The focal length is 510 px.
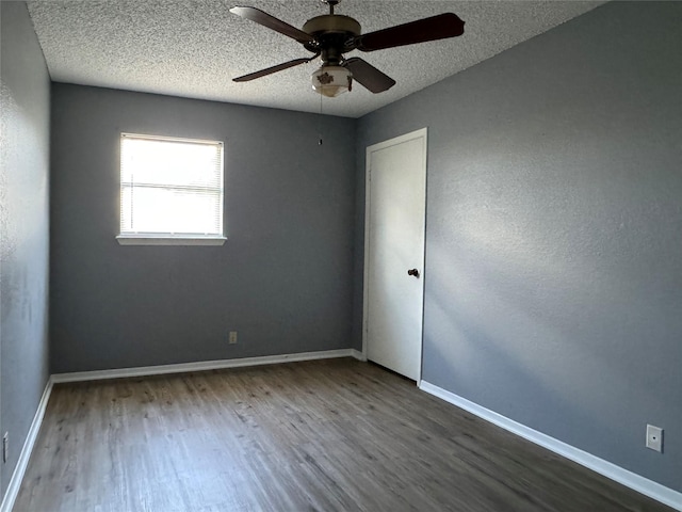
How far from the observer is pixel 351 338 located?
535 cm

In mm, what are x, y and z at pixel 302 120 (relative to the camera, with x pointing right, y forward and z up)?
(-389, 5066, 1359)

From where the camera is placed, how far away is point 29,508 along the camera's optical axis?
226 cm

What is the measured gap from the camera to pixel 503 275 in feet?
11.1

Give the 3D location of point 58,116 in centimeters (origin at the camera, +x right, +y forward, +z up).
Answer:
(-232, 415, 114)

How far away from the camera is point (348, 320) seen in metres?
5.34

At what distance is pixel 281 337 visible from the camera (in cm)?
503

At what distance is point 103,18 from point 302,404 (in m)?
2.82

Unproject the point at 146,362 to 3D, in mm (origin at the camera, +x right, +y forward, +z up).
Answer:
(-1730, 4508, -943)

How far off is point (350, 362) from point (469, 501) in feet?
8.92

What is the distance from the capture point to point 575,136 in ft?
9.48

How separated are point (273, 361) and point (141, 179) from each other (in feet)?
6.86

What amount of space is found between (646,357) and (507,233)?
1153 mm

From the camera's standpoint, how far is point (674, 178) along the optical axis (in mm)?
2396

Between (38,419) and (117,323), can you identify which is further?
(117,323)

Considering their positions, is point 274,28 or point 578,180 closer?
point 274,28

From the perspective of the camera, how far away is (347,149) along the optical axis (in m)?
5.27

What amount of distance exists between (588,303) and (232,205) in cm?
318

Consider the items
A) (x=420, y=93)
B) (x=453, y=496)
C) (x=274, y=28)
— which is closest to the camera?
(x=274, y=28)

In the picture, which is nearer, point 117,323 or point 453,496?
point 453,496

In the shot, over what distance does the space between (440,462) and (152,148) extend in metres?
3.49

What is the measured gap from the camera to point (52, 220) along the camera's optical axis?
4141 millimetres

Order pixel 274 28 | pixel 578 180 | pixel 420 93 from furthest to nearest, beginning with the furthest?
1. pixel 420 93
2. pixel 578 180
3. pixel 274 28
